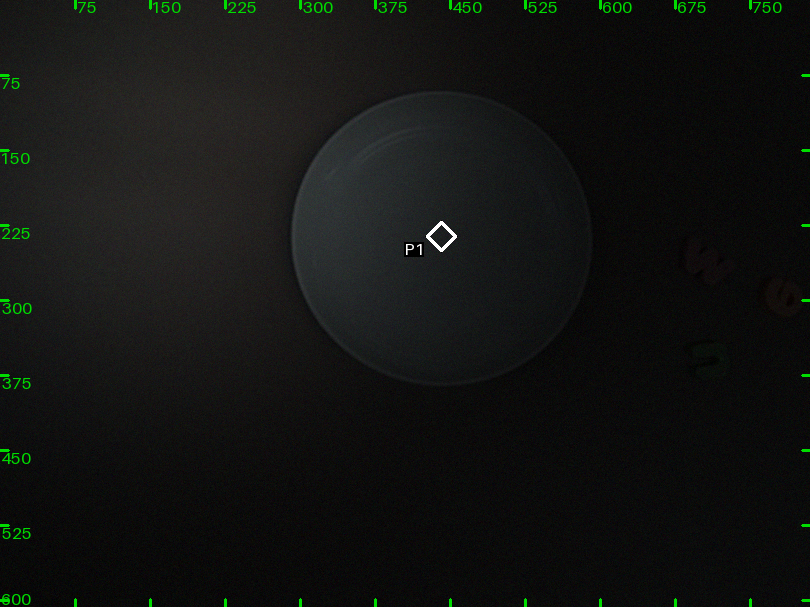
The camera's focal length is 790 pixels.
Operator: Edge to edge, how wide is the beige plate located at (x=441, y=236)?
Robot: 201 millimeters.
